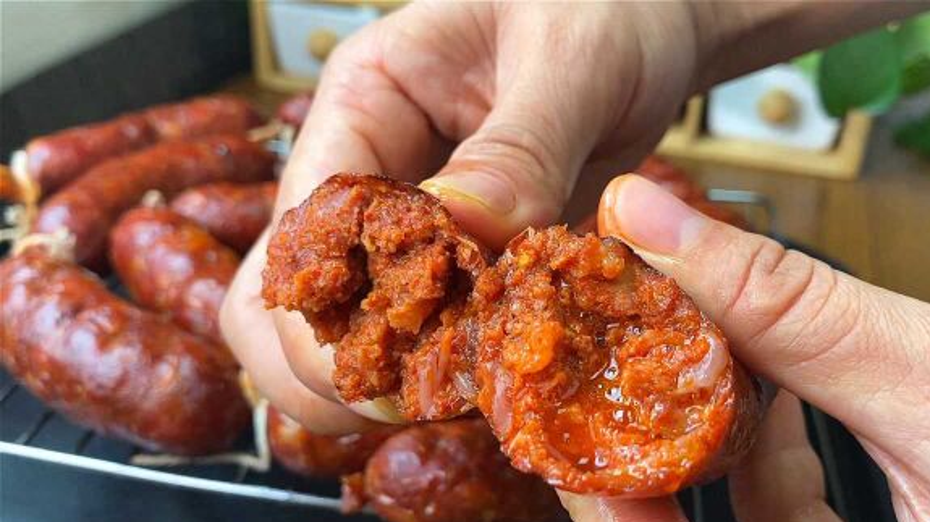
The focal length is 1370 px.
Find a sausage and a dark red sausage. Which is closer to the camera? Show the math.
Sausage: pixel (605, 372), depth ≈ 26.9 cm
Dark red sausage: pixel (144, 176), depth ≈ 49.1 cm
Compare the depths: 26.9 < 49.1
Closer: sausage
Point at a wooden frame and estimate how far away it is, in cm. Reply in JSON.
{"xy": [769, 154], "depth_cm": 57.6}
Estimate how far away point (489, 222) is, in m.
0.291
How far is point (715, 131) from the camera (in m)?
0.590
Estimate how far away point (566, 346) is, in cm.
26.7
